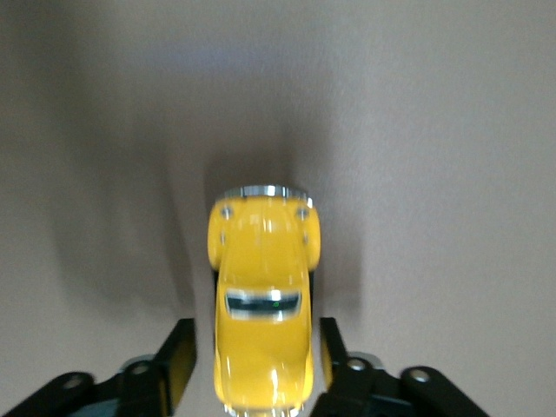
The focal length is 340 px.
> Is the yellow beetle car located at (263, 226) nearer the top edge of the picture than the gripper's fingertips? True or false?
True
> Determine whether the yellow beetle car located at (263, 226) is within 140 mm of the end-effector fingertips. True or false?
True
